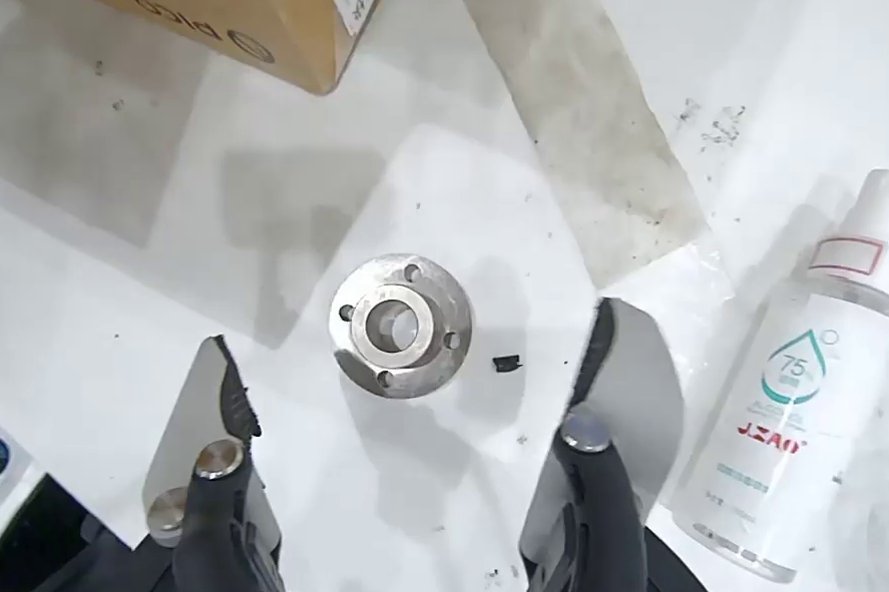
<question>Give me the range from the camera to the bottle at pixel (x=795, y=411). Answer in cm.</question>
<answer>14.5</answer>
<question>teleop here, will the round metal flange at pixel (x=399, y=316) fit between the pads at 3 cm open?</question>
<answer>No</answer>
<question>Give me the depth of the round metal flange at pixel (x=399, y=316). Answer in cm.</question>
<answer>18.7</answer>
